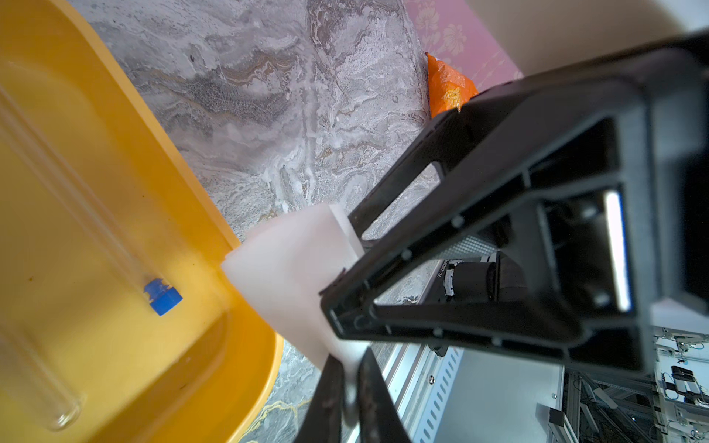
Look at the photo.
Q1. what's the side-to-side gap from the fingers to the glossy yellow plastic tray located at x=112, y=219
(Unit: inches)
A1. left: 6.0

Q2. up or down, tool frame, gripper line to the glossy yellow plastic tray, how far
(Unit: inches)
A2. up: 0.6

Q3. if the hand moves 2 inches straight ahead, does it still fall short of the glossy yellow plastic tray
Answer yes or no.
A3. Yes

